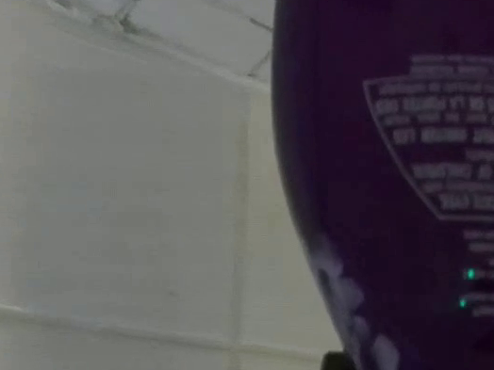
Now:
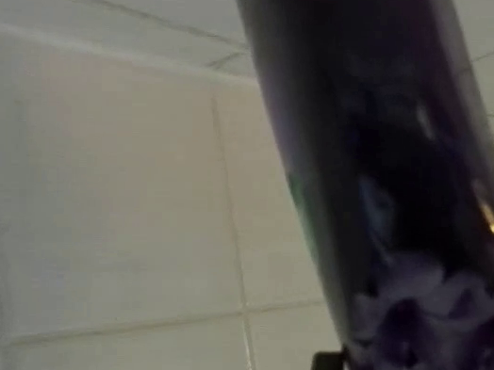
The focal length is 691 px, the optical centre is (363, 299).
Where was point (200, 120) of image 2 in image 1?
hidden
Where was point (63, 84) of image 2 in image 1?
hidden
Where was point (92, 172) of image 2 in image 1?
hidden
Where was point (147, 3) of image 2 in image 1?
hidden
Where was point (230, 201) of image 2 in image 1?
hidden
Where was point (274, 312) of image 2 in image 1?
out of view
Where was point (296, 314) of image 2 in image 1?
out of view
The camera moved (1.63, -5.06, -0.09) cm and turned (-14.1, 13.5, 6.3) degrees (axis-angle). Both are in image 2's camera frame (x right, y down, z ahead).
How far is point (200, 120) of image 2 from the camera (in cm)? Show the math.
In image 1: hidden, so can't triangulate
Depth by eye ≈ 32.0 cm
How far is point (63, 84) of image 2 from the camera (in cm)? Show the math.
In image 1: hidden, so can't triangulate
Depth by eye ≈ 26.9 cm
